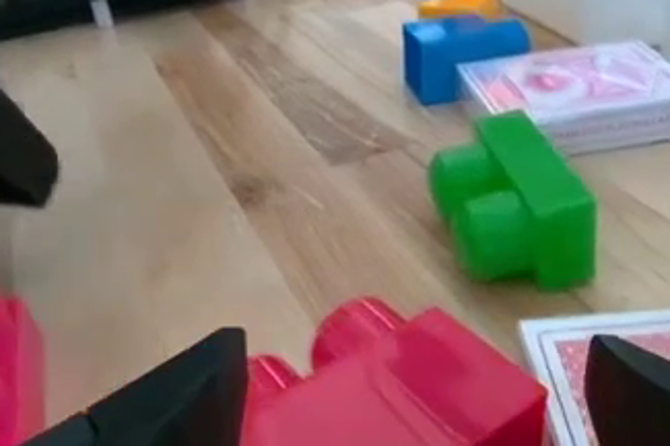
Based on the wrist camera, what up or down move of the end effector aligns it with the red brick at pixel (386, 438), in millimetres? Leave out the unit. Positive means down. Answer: 29
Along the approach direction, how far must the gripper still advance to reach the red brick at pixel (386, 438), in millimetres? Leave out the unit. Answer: 18
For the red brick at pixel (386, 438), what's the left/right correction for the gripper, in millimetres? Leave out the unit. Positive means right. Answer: -4
